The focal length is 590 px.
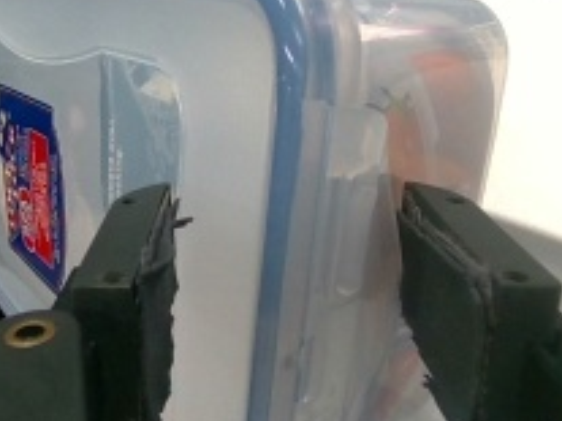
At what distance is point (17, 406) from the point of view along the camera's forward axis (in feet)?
0.174

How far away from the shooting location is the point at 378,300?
10.2 centimetres

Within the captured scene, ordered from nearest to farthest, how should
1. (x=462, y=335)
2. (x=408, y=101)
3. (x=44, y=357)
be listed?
(x=44, y=357), (x=462, y=335), (x=408, y=101)

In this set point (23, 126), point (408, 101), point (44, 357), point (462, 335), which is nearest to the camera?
point (44, 357)

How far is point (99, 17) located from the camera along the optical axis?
0.452ft

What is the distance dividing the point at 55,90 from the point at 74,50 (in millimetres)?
19

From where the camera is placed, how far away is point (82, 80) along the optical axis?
15.8cm

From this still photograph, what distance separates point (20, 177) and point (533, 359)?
0.182m

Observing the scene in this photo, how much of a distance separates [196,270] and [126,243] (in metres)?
0.031

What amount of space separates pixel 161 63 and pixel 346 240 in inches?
1.96

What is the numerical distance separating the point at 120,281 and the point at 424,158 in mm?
63

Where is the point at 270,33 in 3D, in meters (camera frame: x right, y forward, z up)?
(-0.002, 0.082, 0.025)

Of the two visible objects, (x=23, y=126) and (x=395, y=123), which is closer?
(x=395, y=123)

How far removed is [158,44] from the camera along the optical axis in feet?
0.362

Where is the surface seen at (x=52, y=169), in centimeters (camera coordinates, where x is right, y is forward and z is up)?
(-7.3, 18.3, 1.3)

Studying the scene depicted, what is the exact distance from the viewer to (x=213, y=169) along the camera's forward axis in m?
0.098

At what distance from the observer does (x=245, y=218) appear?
0.093 meters

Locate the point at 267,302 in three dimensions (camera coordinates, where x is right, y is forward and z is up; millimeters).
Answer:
(-2, 90, -14)

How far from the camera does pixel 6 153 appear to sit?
21.1 centimetres

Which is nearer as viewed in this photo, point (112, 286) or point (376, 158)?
point (112, 286)

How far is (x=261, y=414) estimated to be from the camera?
0.309 feet

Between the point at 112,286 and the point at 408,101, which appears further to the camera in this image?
the point at 408,101

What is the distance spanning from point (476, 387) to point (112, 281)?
0.047 m
